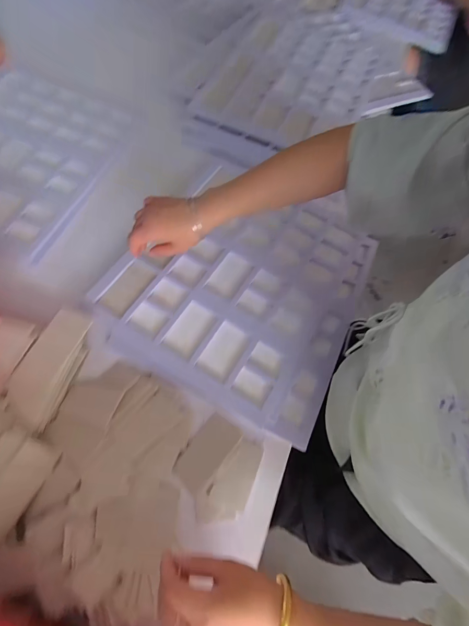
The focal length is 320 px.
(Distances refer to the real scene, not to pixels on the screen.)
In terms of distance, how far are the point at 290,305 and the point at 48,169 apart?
536mm

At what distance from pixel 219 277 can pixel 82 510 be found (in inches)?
15.12

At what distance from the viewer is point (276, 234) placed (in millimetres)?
595

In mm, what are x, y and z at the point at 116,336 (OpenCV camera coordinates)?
(-186, 37, 504)

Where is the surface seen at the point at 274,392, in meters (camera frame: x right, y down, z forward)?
(0.061, 0.122, 0.495)

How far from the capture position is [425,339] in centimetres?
29.3

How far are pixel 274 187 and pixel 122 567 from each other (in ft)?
1.624

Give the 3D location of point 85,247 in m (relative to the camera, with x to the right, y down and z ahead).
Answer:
(-0.298, -0.131, 0.644)

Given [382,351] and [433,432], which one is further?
[382,351]

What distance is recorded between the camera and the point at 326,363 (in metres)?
0.532

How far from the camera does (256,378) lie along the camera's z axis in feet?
1.615

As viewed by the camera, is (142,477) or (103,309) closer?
(142,477)

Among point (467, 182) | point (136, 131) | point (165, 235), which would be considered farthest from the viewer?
point (136, 131)

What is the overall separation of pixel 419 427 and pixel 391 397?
0.055 m

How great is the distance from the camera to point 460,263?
0.967ft

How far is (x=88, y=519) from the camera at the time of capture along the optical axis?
1.267ft

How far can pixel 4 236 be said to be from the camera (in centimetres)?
57.3

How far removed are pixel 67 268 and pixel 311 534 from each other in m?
0.629

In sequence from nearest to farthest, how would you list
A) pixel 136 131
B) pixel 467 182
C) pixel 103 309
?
pixel 467 182 → pixel 103 309 → pixel 136 131

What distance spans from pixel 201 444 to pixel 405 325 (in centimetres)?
32.0

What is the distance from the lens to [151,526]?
41.1 centimetres

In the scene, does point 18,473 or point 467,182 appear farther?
point 18,473

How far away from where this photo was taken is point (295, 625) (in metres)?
0.299
